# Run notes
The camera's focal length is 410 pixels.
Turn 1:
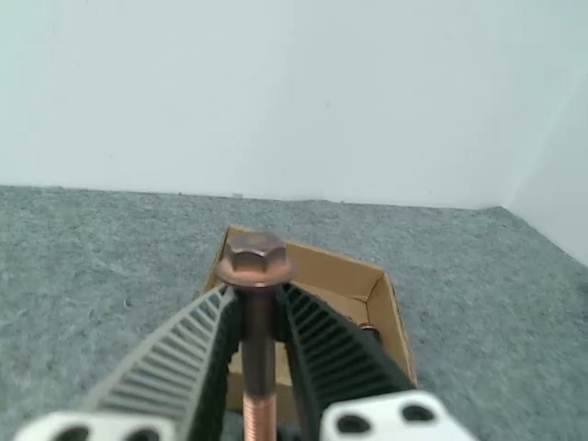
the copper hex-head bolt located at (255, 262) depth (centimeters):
11
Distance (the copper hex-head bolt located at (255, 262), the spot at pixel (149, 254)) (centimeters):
35
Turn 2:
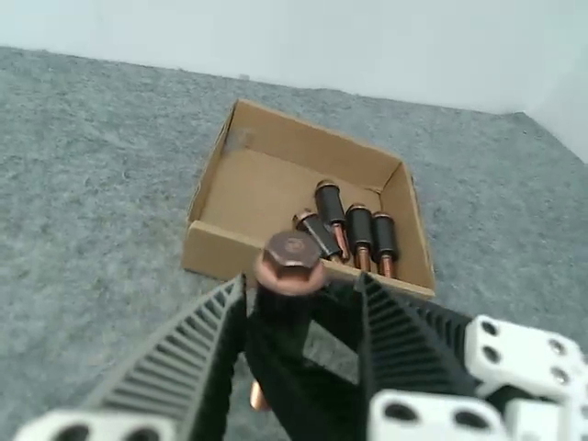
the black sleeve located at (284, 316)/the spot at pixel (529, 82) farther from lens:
spot at pixel (529, 82)
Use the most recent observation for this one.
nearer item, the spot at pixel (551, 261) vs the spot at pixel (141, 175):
spot at pixel (141, 175)
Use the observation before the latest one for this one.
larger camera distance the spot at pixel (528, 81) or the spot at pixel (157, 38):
spot at pixel (528, 81)
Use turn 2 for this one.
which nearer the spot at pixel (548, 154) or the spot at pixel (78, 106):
spot at pixel (78, 106)
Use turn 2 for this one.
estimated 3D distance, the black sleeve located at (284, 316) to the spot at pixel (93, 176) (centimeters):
23
